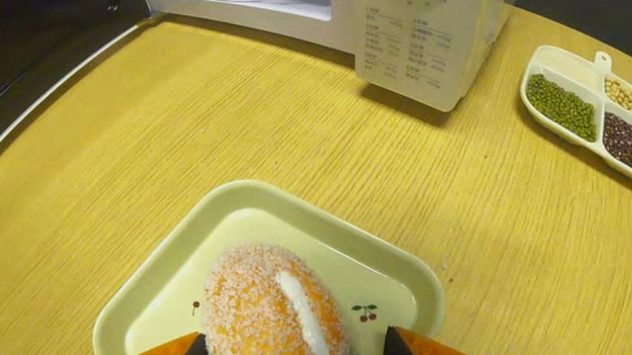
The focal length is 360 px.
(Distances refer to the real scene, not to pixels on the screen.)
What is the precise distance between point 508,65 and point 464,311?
25.5 cm

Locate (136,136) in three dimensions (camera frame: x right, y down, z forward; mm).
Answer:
(-144, -39, 257)

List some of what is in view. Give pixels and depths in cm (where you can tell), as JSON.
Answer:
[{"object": "divided white dish", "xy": [595, 115]}, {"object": "round wooden table", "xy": [554, 274], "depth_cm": 16.5}, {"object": "pale square plate", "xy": [148, 312], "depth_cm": 17.1}, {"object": "sugar-crusted orange bun", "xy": [274, 345]}]

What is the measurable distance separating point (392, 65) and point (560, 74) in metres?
0.17

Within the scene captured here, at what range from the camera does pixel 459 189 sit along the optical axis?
206 millimetres

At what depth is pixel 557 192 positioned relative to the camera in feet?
0.65

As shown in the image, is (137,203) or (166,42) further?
(166,42)

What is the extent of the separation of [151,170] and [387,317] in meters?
0.19

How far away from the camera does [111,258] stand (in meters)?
0.19

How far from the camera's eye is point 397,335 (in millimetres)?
135

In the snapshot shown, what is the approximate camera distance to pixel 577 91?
241 mm

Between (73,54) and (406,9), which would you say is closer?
(406,9)

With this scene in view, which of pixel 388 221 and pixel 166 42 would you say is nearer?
pixel 388 221

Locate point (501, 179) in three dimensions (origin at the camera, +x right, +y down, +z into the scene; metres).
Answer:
(0.122, 0.000, 0.208)

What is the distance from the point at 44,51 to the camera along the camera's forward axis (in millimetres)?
273

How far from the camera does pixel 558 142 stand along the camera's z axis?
0.22m

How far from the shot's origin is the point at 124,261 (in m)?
0.19

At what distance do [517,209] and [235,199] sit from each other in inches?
6.93
